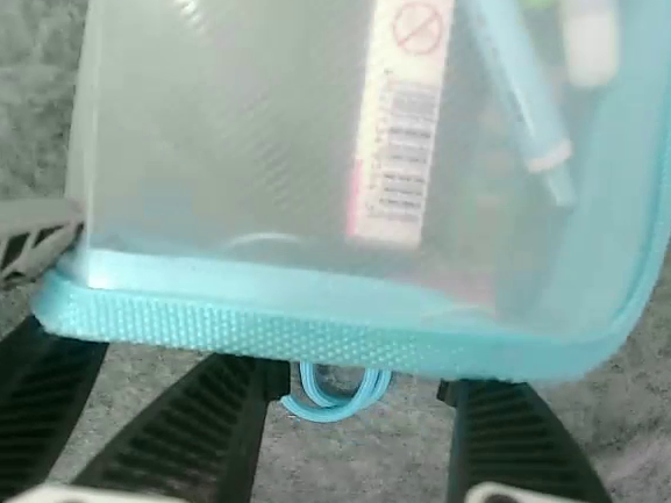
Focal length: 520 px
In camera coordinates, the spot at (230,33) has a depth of 14cm.
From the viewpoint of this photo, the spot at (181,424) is 10cm away.
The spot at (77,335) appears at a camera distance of 12cm.
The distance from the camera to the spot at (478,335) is 12cm.
